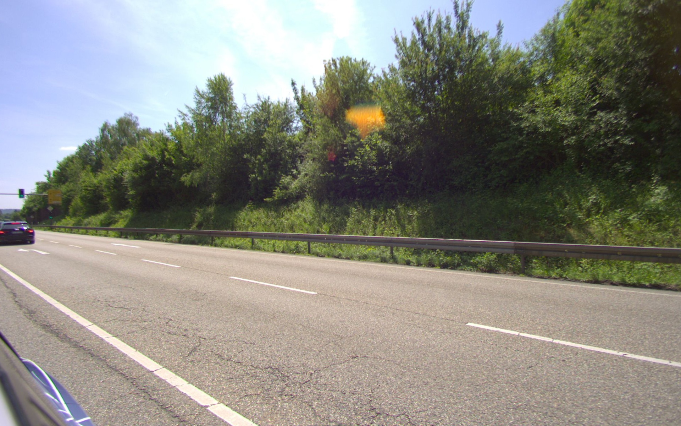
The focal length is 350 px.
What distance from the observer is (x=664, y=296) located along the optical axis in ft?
20.2

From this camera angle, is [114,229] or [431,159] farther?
[114,229]

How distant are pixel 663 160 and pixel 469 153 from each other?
5.82 m

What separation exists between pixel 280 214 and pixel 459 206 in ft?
31.9

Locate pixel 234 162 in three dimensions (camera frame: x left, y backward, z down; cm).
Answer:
(702, -2471, -336)

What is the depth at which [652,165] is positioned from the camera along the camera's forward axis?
10.6m

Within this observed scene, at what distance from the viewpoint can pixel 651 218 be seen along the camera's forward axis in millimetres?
9016

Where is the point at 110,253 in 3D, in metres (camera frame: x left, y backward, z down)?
(9.81, -15.42, 1.77)

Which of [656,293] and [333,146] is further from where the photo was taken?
[333,146]

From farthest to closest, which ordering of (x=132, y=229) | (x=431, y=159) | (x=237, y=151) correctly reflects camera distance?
(x=132, y=229) > (x=237, y=151) > (x=431, y=159)

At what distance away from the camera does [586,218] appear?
10.1 meters

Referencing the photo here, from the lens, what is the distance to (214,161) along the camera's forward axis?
2399cm

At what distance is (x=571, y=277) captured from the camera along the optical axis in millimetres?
8278

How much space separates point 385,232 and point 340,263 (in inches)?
137

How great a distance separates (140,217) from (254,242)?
22118 mm

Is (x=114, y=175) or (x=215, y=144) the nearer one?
(x=215, y=144)

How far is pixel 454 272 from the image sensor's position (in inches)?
348

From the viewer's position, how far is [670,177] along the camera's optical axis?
33.1ft

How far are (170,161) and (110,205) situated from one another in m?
25.3

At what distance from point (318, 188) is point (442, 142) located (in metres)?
7.45

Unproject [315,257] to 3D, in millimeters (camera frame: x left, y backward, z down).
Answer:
(712, -12711, 1595)

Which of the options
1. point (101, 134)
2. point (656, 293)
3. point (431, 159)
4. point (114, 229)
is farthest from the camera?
point (101, 134)

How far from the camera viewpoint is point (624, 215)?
9.49 meters
